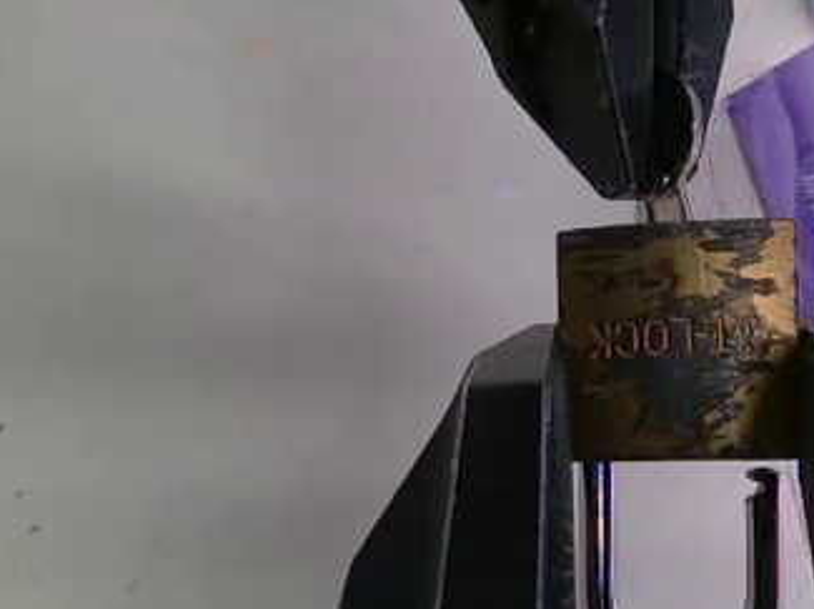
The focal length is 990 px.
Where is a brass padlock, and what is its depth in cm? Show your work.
Pixel: (680, 317)
Endpoints: (562, 343), (797, 338)
Size in pixels = √((797 − 562)² + (343 − 338)²) = 235 px
Real size ≈ 2.3 cm
Distance from the camera = focal length × real size ÷ size in pixels = 990 × 2.3 ÷ 235 = 9.7 cm
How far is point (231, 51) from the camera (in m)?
0.21
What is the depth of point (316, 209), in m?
0.21
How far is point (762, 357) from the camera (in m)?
0.10
